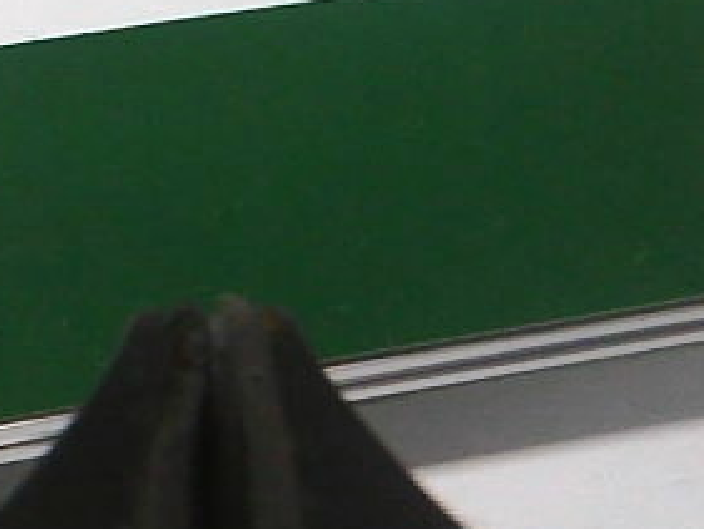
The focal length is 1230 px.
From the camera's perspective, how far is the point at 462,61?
0.426 meters

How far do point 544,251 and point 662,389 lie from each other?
86mm

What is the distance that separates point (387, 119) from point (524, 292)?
76 mm

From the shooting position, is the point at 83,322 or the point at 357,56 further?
the point at 357,56

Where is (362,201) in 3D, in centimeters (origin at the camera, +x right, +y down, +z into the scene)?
(0.3, -1.9, 38.6)

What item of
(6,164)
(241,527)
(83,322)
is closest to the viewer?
(241,527)

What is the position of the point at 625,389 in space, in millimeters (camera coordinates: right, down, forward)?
(90, 41, 436)

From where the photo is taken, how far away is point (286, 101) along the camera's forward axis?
1.342 ft

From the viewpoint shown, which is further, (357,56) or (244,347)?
(357,56)

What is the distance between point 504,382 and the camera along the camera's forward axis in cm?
43.3

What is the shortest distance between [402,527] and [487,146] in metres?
0.330

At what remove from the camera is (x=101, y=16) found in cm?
52.6

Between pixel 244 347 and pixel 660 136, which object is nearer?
pixel 244 347

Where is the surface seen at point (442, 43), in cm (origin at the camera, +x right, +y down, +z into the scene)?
(3.2, -7.7, 43.0)

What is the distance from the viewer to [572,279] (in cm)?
37.4

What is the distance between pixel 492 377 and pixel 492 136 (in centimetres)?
8.1

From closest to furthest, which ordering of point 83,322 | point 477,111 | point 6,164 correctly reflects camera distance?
point 83,322 → point 6,164 → point 477,111

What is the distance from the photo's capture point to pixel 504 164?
1.307ft

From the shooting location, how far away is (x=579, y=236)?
1.257 ft

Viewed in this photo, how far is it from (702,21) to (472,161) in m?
0.109

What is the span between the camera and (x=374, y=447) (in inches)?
3.57

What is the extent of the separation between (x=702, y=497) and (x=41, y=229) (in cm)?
22.3

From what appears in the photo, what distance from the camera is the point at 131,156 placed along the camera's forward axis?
39.1cm
